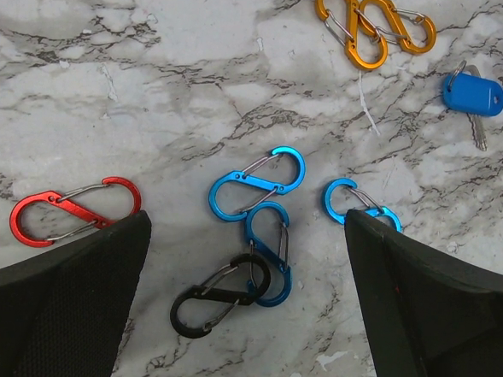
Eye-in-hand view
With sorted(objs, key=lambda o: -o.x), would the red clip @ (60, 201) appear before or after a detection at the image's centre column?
after
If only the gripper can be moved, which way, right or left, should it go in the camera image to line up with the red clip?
left
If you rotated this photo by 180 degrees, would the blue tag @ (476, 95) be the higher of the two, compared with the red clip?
no
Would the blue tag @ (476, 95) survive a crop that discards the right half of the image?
no
